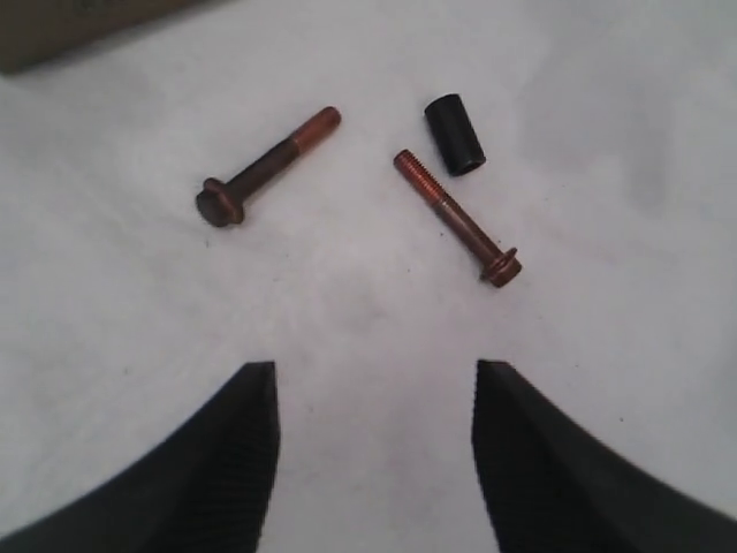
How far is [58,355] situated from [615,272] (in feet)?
0.782

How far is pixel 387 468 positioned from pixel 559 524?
0.502 feet

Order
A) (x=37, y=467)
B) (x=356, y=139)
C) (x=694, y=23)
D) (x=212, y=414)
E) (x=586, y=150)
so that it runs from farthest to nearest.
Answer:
(x=694, y=23), (x=586, y=150), (x=356, y=139), (x=37, y=467), (x=212, y=414)

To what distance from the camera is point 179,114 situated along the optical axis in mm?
229

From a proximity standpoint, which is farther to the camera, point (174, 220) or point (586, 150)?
point (586, 150)

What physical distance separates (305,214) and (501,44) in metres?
0.140

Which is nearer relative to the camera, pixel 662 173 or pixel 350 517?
pixel 350 517

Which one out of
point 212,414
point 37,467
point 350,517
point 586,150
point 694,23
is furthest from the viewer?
point 694,23

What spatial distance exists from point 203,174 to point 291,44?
0.242 feet

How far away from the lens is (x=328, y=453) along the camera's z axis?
21.3 cm

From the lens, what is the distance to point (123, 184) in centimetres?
21.6

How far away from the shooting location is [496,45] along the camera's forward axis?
0.945ft

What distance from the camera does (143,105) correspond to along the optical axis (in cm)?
22.6

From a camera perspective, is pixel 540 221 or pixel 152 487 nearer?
pixel 152 487

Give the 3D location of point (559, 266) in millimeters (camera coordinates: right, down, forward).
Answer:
(88, 7, 265)

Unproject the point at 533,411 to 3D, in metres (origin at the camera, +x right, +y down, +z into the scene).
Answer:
(0.027, 0.026, 0.093)

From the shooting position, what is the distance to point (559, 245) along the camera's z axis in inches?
10.56

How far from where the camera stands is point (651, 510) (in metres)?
0.067

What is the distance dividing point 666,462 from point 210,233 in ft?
0.725

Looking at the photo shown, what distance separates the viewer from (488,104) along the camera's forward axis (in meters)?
0.277

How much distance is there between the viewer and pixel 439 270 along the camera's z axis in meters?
0.246

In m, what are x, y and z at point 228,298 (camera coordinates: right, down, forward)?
(-0.054, 0.018, 0.217)

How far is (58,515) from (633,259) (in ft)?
0.889
